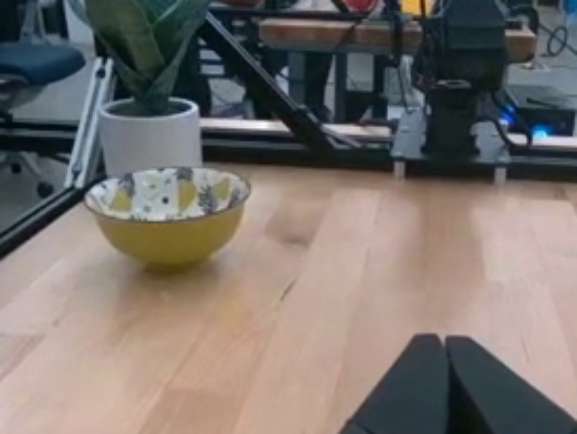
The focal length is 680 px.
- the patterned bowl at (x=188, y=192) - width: 0.105 m
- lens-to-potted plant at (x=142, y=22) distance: 0.609 m
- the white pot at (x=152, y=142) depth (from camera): 0.651 m
